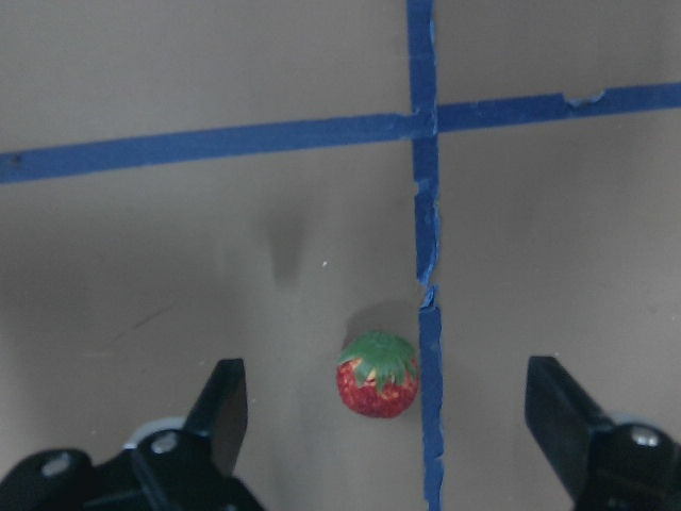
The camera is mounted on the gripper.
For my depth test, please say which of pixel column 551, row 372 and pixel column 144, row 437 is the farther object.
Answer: pixel column 144, row 437
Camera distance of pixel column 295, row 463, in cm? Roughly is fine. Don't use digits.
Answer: twenty-one centimetres
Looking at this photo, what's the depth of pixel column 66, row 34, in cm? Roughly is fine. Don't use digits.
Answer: fifteen centimetres
